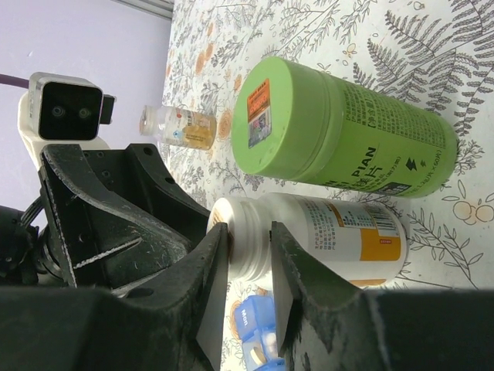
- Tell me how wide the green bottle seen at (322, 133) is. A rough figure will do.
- Around 4 centimeters, I'd say.
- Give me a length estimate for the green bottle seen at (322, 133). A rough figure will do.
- It's about 11 centimeters long.
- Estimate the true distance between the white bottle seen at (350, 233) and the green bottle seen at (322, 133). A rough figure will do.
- About 7 centimeters apart.
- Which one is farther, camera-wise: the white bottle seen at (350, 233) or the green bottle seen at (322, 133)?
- It's the white bottle.
